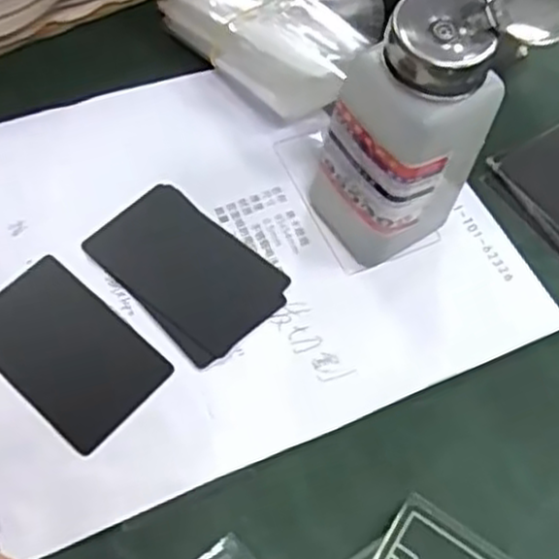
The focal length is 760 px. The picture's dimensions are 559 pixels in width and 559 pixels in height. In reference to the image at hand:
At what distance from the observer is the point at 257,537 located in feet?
1.005

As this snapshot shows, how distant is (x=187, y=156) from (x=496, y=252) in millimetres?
163

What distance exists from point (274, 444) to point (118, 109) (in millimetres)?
203

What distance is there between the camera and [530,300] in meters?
0.371

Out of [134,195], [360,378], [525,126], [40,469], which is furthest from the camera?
[525,126]

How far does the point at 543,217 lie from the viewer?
0.394 metres

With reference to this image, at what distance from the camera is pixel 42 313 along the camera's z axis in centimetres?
34.2

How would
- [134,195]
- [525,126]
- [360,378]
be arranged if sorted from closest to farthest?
[360,378] < [134,195] < [525,126]

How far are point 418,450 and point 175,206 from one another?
161 mm

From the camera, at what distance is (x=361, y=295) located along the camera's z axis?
366 mm

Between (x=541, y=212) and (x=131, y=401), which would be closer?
(x=131, y=401)

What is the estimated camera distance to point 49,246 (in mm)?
356

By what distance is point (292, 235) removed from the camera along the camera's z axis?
14.84 inches

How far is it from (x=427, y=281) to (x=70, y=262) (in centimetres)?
17.1

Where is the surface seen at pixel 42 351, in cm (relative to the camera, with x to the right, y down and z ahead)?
(-10.5, 3.2, 33.5)

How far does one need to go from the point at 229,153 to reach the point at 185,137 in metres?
0.026

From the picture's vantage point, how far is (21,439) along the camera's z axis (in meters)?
0.316

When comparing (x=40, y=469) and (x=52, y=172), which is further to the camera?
(x=52, y=172)

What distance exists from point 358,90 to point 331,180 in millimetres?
52

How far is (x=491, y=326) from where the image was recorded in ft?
1.185

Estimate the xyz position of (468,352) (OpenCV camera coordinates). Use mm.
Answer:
(85, 33, 354)

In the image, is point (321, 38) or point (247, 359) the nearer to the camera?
point (247, 359)

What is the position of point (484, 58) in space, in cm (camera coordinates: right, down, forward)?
(7.4, -8.0, 27.6)
